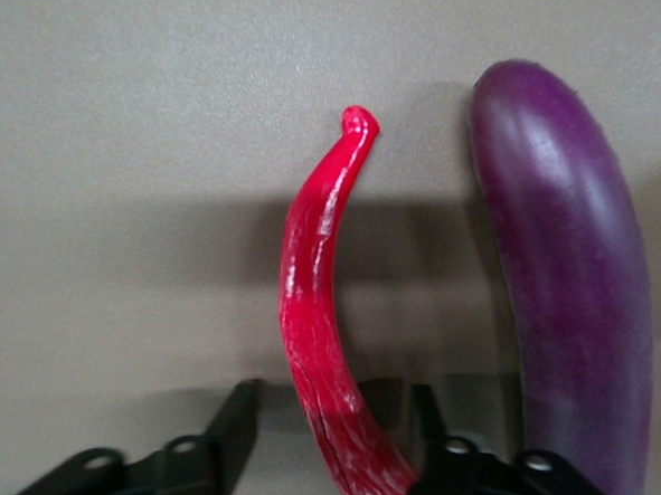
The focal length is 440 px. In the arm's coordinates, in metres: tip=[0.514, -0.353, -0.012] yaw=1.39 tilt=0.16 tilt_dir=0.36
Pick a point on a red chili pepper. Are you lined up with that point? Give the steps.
Red chili pepper: at (373, 475)
Going straight down, the gripper lands at: (333, 406)
Gap right in the image ≈ 0.013 m
Gap up in the image ≈ -0.010 m
Image right, in the arm's axes = (cos(yaw), sin(yaw)) = (cos(1.39), sin(1.39)) = (0.180, 0.984)
Image up, in the arm's axes = (-sin(yaw), cos(yaw)) = (-0.984, 0.180)
Move = gap right × image right + gap up × image up = 0.013 × (0.180, 0.984) + (-0.010) × (-0.984, 0.180) = (0.012, 0.011) m
New position = tip + move = (0.514, -0.353) + (0.012, 0.011) = (0.526, -0.342) m
Distance to move = √(0.012² + 0.011²) = 0.016 m
Lined up (within 0.02 m)? 0.016 < 0.02, so yes
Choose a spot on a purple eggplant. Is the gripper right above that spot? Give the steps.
Purple eggplant: at (551, 182)
Going straight down, the gripper lands at: (333, 406)
Gap right in the image ≈ 0.059 m
Gap up in the image ≈ 0.087 m
Image right, in the arm's axes = (cos(yaw), sin(yaw)) = (cos(1.39), sin(1.39)) = (0.180, 0.984)
Image up, in the arm's axes = (-sin(yaw), cos(yaw)) = (-0.984, 0.180)
Move = gap right × image right + gap up × image up = 0.059 × (0.180, 0.984) + 0.087 × (-0.984, 0.180) = (-0.075, 0.074) m
New position = tip + move = (0.514, -0.353) + (-0.075, 0.074) = (0.439, -0.279) m
Distance to move = √((-0.075)² + 0.074²) = 0.105 m
Lined up (within 0.02 m)? 0.105 ≥ 0.02, so no
